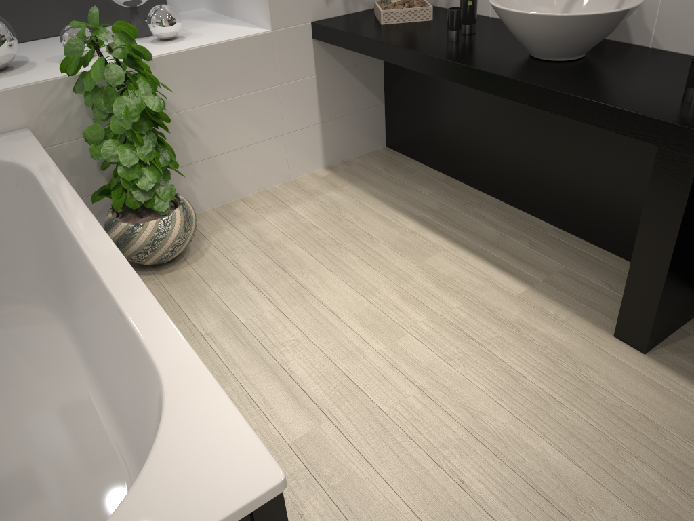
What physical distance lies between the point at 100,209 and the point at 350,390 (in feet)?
5.26

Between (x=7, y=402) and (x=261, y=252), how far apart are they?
1.21 meters

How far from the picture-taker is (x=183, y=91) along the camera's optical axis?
2907mm

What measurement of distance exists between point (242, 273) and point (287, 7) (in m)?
1.37

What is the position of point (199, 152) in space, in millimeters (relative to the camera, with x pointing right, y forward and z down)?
(-758, 3090, -451)

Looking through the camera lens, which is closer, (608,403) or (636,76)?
(608,403)

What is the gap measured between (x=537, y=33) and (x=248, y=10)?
162 cm

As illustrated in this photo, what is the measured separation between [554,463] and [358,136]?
2344 mm

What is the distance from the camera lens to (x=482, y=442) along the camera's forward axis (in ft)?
6.14

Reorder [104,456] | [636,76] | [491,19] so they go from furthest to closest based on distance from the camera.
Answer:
[491,19] > [636,76] > [104,456]

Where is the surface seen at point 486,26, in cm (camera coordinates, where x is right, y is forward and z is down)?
(67, 286, -102)

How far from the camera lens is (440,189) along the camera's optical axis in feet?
10.8

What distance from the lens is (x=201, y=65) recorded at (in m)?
2.91

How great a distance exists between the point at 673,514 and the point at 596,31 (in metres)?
1.58

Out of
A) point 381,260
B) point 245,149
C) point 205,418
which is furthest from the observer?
point 245,149

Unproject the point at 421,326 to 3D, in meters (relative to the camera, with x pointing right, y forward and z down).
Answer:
(0.29, 2.35, 0.34)

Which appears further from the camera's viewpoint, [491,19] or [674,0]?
[491,19]

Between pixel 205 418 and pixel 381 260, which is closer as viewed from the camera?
pixel 205 418

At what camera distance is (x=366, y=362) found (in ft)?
7.21

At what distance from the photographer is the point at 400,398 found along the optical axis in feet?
6.70

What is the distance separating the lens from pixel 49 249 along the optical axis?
7.61 ft

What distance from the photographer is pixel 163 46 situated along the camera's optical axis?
114 inches

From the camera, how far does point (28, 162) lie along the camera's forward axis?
2.24 meters
